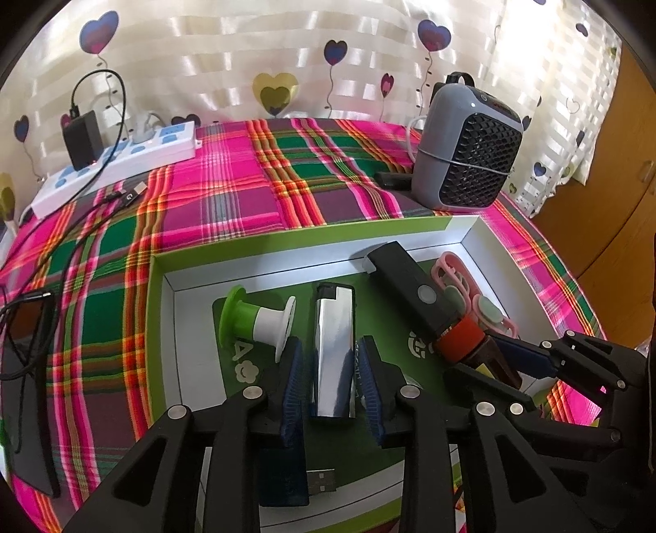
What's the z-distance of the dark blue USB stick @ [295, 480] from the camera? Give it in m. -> About 0.090m.
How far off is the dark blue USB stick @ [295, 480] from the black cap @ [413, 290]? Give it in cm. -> About 12.0cm.
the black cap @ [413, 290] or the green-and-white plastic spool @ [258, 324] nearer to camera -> The green-and-white plastic spool.
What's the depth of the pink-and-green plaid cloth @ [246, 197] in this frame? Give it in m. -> About 0.202m.
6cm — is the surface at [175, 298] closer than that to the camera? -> No.
